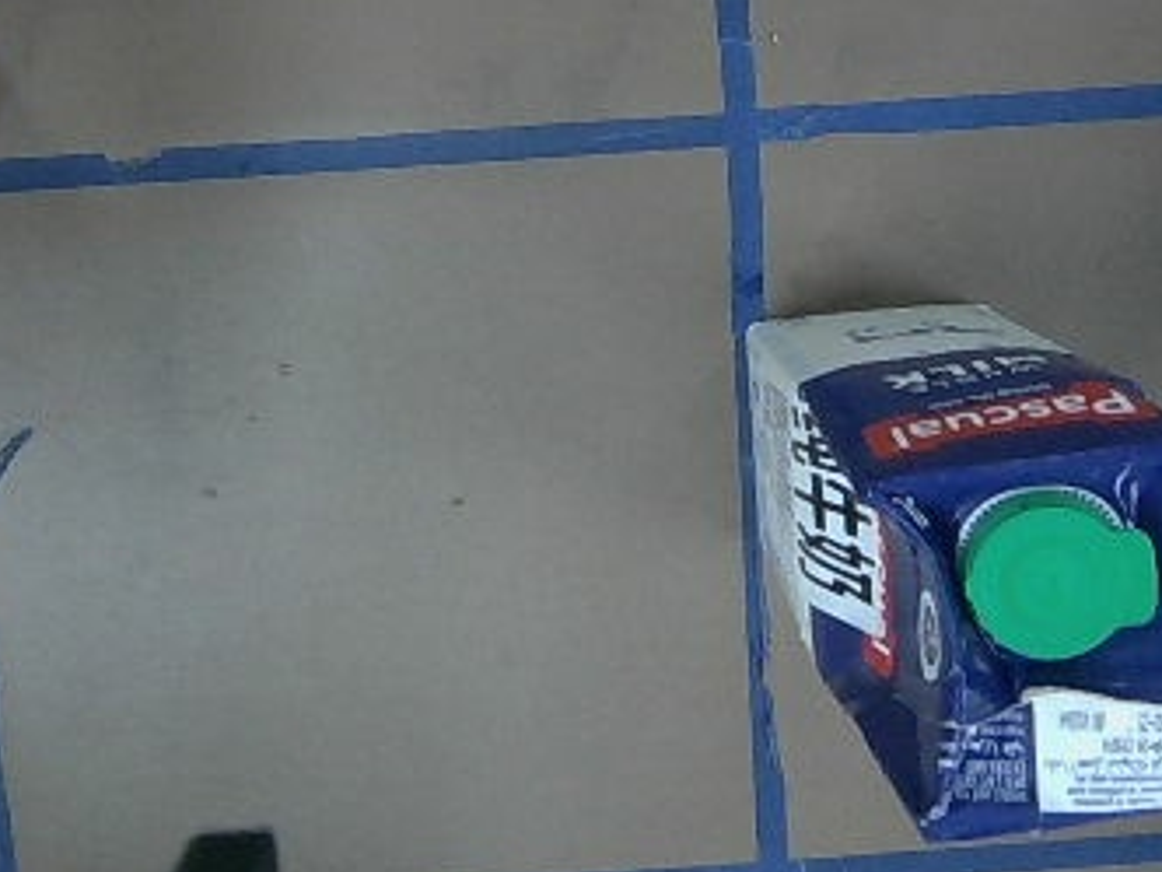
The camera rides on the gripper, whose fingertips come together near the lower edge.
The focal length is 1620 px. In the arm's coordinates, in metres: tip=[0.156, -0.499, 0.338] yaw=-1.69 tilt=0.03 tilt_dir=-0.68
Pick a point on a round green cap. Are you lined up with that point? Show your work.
Round green cap: at (1062, 569)
Where the gripper would land: (667, 386)
Error right in the picture ≈ 0.070 m
Error up in the picture ≈ -0.009 m
Picture right, in the arm's axes = (cos(yaw), sin(yaw)) = (cos(-1.69), sin(-1.69)) = (-0.119, -0.993)
Picture up, in the arm's axes = (-sin(yaw), cos(yaw)) = (0.993, -0.119)
Move = error right · picture right + error up · picture up = 0.070 · (-0.119, -0.993) + (-0.009) · (0.993, -0.119) = (-0.017, -0.068) m
Goal = tip + move = (0.156, -0.499) + (-0.017, -0.068) = (0.139, -0.567) m
Length of the move = √((-0.017)² + (-0.068)²) = 0.070 m
Lined up (within 0.02 m)? 0.070 ≥ 0.02, so no
